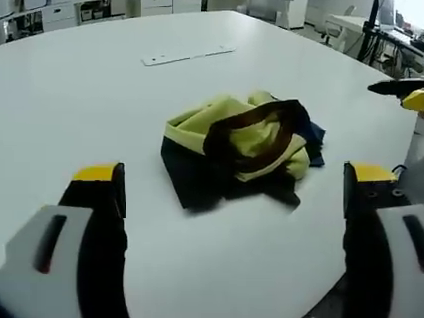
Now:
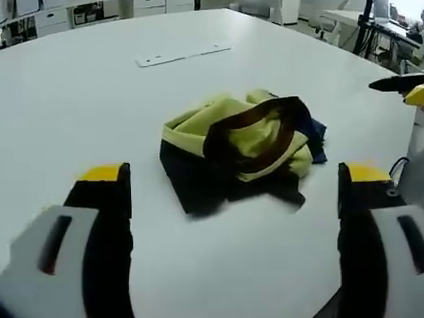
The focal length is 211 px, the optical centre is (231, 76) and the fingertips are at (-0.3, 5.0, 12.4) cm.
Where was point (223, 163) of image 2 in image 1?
[222, 163]
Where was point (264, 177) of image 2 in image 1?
[261, 177]
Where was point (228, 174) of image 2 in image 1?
[227, 173]
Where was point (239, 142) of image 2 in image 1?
[239, 142]
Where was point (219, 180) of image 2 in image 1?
[219, 178]
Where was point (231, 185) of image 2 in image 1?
[230, 184]
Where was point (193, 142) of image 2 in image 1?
[194, 140]
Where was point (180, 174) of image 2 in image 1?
[180, 171]
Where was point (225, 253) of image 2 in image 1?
[220, 250]
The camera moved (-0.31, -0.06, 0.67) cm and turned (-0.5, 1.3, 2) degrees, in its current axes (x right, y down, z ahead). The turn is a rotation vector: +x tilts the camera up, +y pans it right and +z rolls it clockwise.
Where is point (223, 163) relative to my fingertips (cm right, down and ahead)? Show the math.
In image 1: (222, 163)
Lens distortion: small
Without the rotation = (222, 163) rotated by (0.5, -1.3, -2) degrees = (220, 161)
Shift in x = 220 - 223 = -3 px, too small to triangulate
Depth ≈ 22.9 cm
Right of the camera ≈ -1.0 cm
Down from the camera ≈ 10.0 cm
From the fingertips = (right, down, depth) - fingertips = (-1.0, 10.0, 22.9) - (-0.3, 5.0, 12.4) = (-0.7, 5.0, 10.5) cm
Would the fingertips close on that exact spot? no
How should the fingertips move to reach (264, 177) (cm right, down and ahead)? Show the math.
In image 1: (261, 177)
Lens distortion: too large to triangulate
Depth ≈ 23.8 cm
Right of the camera ≈ 4.0 cm
Down from the camera ≈ 12.4 cm
From the fingertips = (right, down, depth) - fingertips = (4.0, 12.4, 23.8) - (-0.3, 5.0, 12.4) = (4.3, 7.4, 11.4) cm
Would the fingertips close on that exact spot? no
